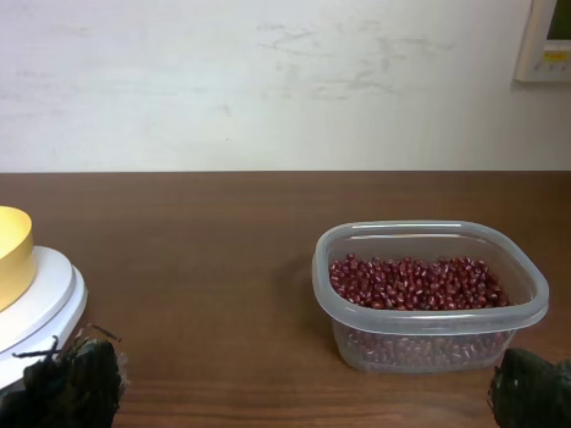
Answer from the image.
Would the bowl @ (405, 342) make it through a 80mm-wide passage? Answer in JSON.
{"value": false}
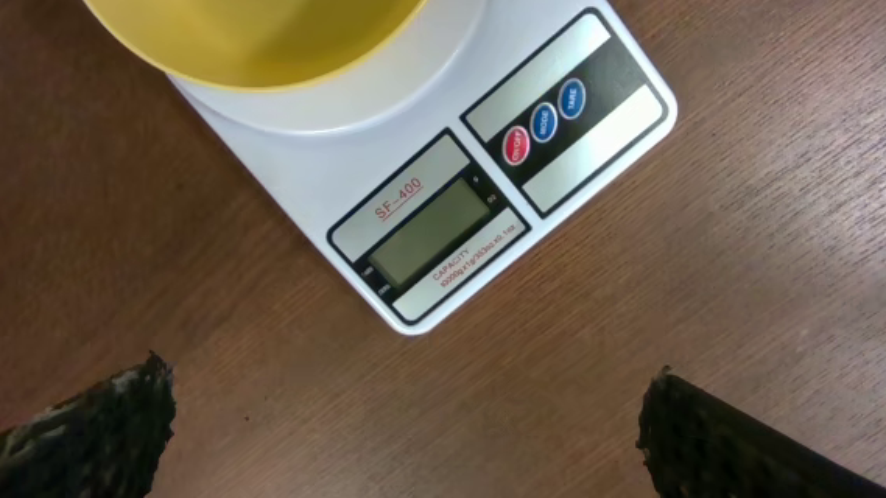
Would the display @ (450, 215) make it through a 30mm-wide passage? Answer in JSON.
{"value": true}
